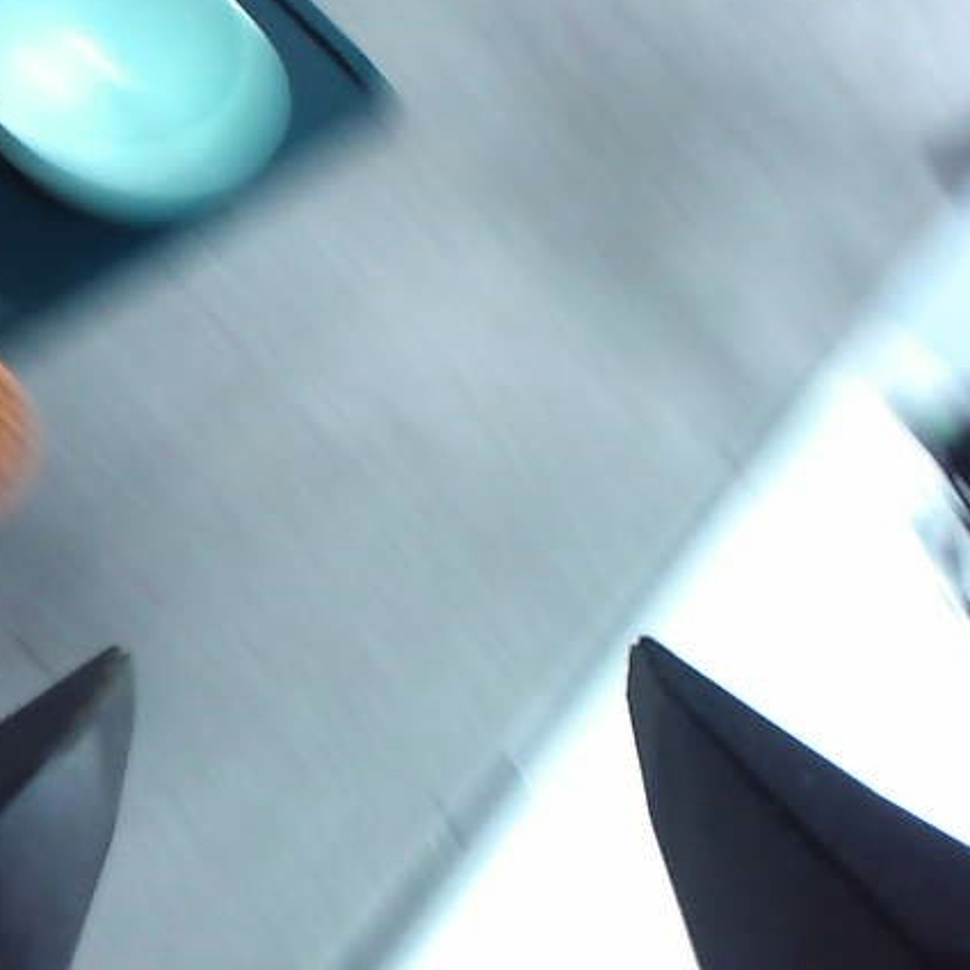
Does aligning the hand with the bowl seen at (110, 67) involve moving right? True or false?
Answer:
false
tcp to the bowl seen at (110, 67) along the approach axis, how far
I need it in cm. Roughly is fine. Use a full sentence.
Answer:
The approach-axis offset between the TCP and the bowl seen at (110, 67) is 38 cm.
